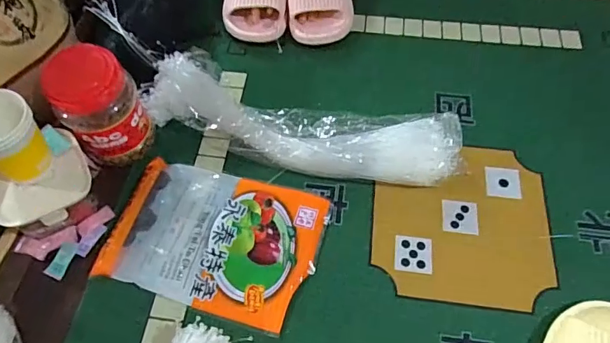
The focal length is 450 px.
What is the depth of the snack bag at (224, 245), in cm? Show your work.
Edge pixels: (124, 209), (315, 269)
Physical size ≈ 24.3 cm
Apparent size = √((315 − 124)² + (269 − 209)²) = 200 px
Distance = focal length × physical size ÷ apparent size = 450 × 24.3 ÷ 200 = 54.7 cm
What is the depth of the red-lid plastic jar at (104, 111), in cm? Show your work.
Edge pixels: (68, 46), (129, 162)
Physical size ≈ 16.3 cm
Apparent size = √((129 − 68)² + (162 − 46)²) = 131 px
Distance = focal length × physical size ÷ apparent size = 450 × 16.3 ÷ 131 = 56.0 cm
